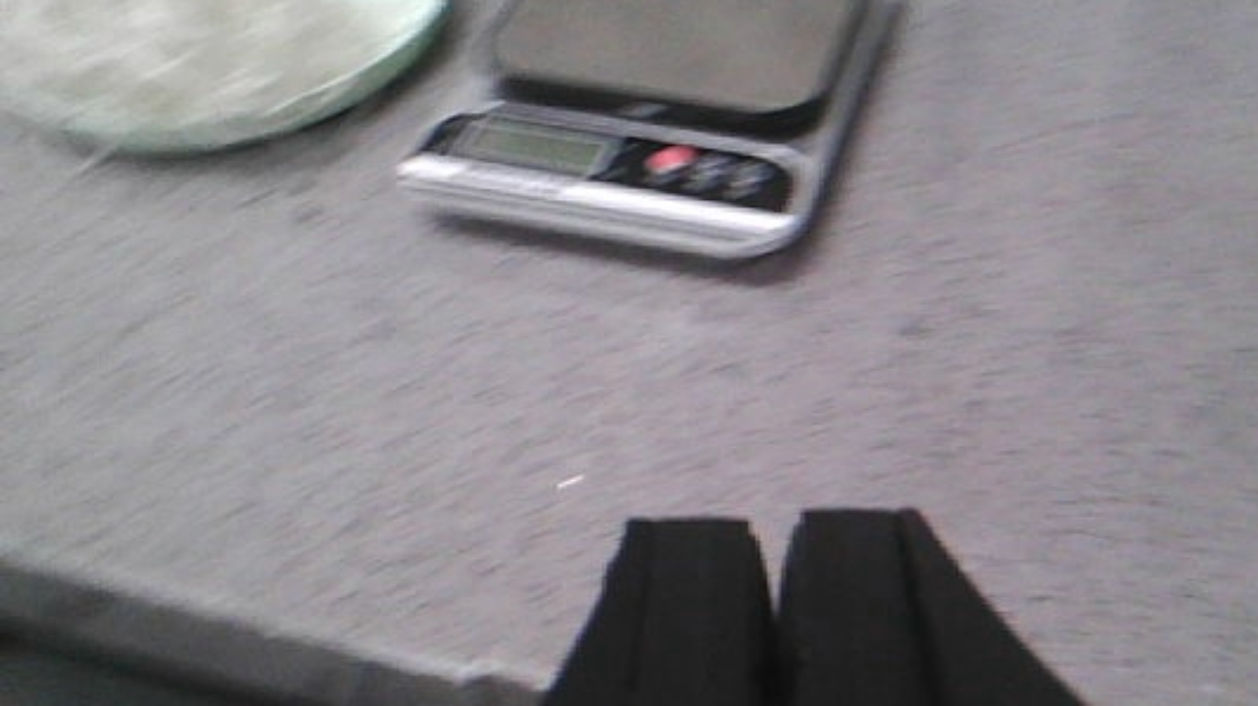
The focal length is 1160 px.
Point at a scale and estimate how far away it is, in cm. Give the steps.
Location: (690, 53)
Endpoints: (491, 44), (859, 103)
Size in the image = sqrt((859 - 491)^2 + (103 - 44)^2) = 373 px
True size: about 14.3 cm
Distance = focal length * true size / size in the image = 1160 * 14.3 / 373 = 44.5 cm
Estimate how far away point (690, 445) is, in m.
0.351
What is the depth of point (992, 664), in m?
0.086
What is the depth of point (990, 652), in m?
0.087
